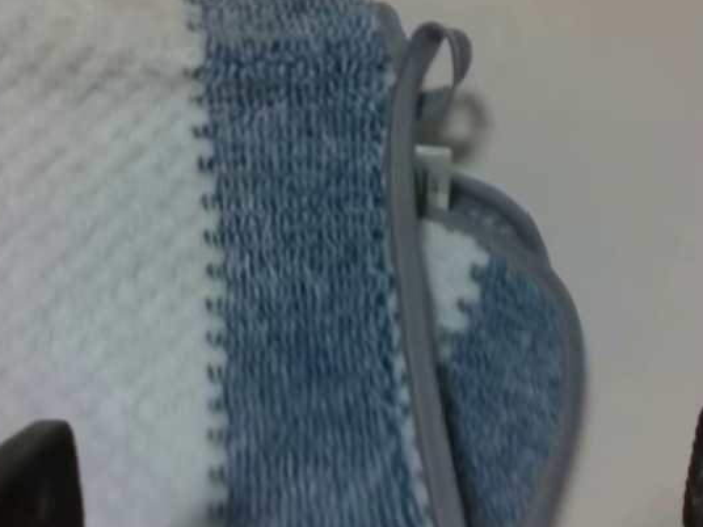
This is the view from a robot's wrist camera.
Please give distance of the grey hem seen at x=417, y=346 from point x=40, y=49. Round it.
Best guess: 11cm.
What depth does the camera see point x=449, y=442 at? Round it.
I'd estimate 19cm.
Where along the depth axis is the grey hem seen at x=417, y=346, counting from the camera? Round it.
The grey hem seen at x=417, y=346 sits about 18cm away.
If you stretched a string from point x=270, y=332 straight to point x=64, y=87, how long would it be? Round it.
The distance is about 7cm.
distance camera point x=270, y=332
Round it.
It's roughly 18cm from the lens.
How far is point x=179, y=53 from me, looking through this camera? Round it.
Around 18cm.
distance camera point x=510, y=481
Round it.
Approximately 19cm.
